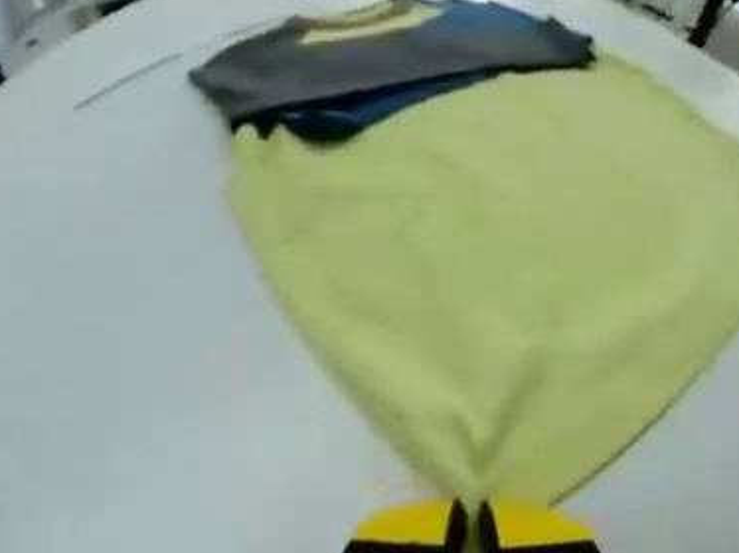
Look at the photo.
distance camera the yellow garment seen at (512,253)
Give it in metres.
0.162 m

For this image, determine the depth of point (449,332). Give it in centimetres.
14.2 cm

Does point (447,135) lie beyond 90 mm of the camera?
Yes

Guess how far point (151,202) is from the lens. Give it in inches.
8.1 in

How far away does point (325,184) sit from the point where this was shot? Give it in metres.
0.193 m

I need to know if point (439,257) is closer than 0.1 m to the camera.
No

